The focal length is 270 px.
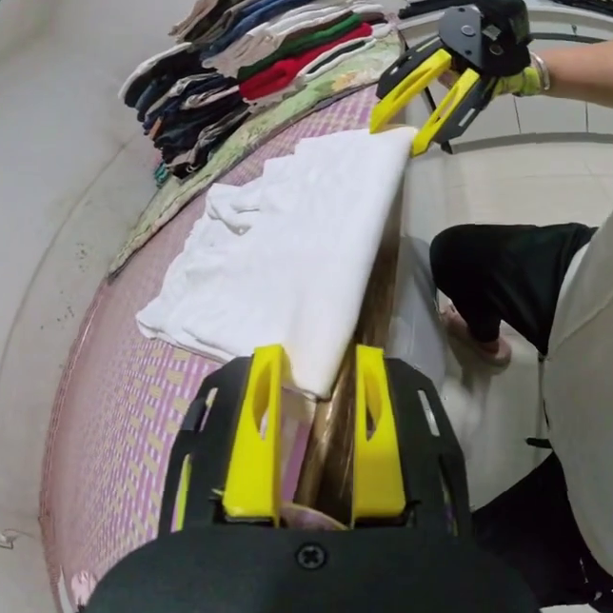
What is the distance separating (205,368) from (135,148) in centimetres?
210.1

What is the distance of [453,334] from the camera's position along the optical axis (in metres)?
0.718

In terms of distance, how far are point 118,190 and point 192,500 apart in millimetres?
2111

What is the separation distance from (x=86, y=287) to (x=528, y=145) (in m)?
2.625

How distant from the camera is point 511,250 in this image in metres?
0.336

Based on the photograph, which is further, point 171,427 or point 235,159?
point 235,159

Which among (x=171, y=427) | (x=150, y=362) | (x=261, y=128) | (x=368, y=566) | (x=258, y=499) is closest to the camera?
(x=368, y=566)

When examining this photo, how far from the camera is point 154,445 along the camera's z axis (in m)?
0.267

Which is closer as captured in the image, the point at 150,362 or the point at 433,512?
the point at 433,512

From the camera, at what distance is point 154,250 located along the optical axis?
2.819 ft

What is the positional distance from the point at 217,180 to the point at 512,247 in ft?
2.477

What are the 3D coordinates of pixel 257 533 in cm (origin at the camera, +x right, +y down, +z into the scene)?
(-1.2, 4.8, 4.3)

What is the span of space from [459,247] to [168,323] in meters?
0.482

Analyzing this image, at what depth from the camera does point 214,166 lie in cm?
74.6

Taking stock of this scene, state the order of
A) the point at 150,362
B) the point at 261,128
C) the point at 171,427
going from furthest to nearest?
the point at 261,128
the point at 150,362
the point at 171,427

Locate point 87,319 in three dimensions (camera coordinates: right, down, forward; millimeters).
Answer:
(-1441, 27, 1434)

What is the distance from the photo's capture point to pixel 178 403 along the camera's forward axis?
270 millimetres

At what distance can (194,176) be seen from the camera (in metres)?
0.842

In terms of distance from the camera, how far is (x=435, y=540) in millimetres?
39

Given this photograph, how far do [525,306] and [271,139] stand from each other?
629 millimetres

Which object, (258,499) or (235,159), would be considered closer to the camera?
(258,499)

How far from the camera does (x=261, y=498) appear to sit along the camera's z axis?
0.057 meters

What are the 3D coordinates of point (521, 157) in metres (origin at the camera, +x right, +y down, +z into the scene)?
(0.976, -0.751, 0.916)
